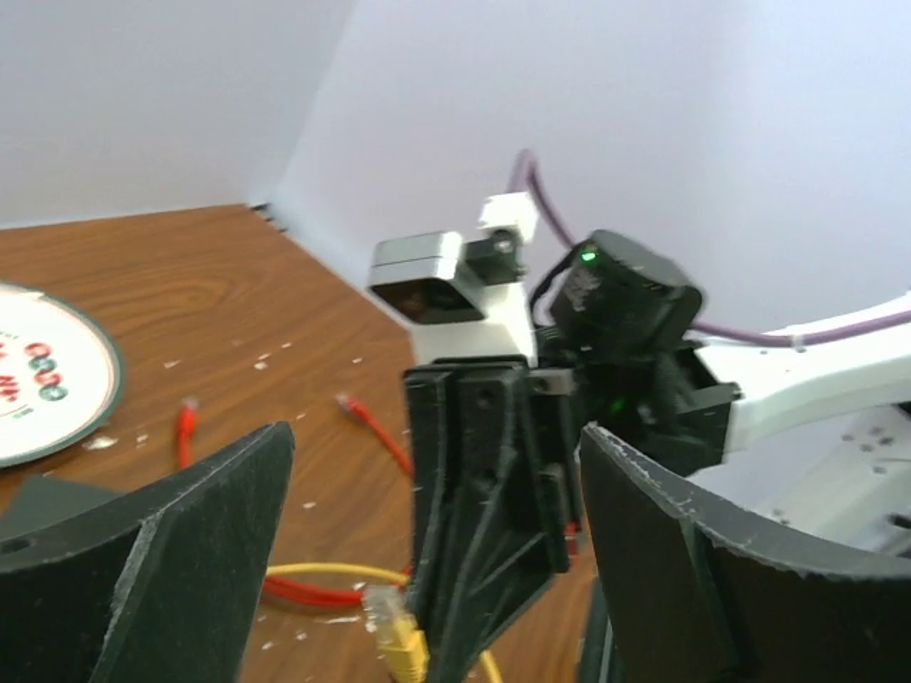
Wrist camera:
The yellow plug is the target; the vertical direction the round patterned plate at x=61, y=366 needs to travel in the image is down.
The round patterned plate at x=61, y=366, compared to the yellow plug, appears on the left side in the image.
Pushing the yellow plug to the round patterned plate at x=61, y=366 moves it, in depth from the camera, farther
